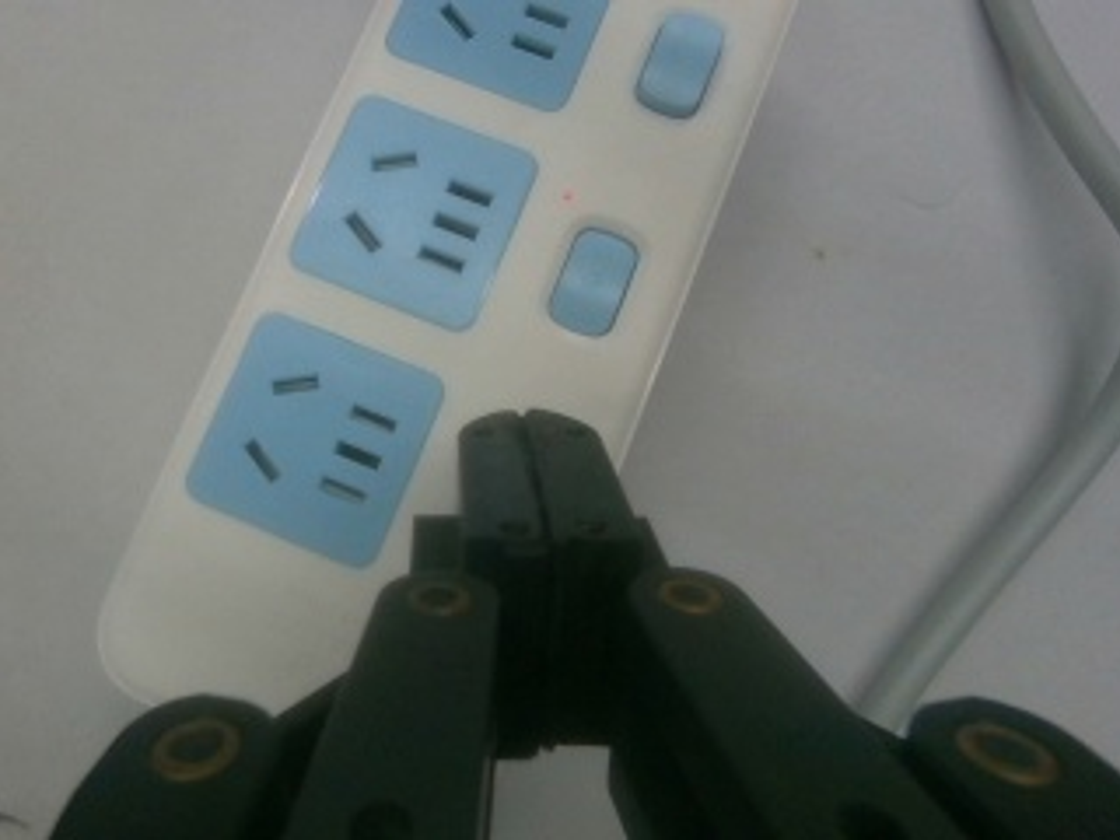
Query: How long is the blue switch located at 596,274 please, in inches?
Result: 0.7 in
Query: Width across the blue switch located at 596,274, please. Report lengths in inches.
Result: 0.4 in
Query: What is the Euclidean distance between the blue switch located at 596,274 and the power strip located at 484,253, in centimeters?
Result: 1.9 cm
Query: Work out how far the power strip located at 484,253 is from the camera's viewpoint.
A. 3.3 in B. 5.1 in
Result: B
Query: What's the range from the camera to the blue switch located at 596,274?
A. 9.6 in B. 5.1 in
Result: B
